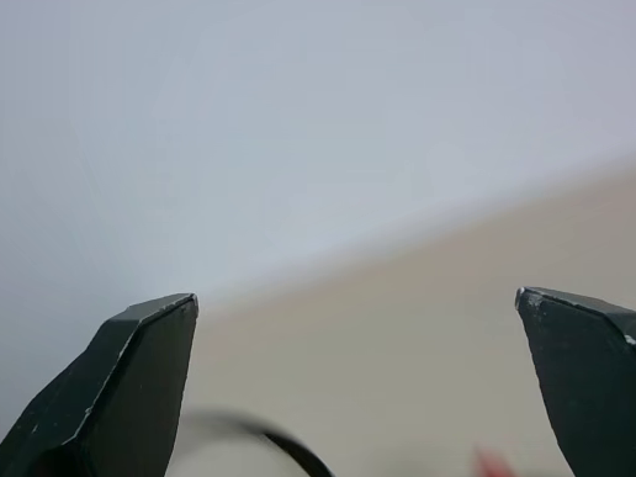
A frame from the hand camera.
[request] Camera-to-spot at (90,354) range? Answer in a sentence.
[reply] Seen from the camera, the spot at (90,354) lies at a depth of 68 mm.
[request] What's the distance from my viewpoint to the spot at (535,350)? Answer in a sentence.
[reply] The z-distance from the camera to the spot at (535,350) is 96 mm.
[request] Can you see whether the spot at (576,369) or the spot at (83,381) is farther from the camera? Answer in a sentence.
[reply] Between the spot at (576,369) and the spot at (83,381), the greater distance from the camera belongs to the spot at (576,369).
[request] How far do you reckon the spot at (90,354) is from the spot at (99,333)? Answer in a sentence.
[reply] The distance separating the spot at (90,354) and the spot at (99,333) is roughly 5 mm.
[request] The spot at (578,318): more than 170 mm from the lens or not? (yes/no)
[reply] No
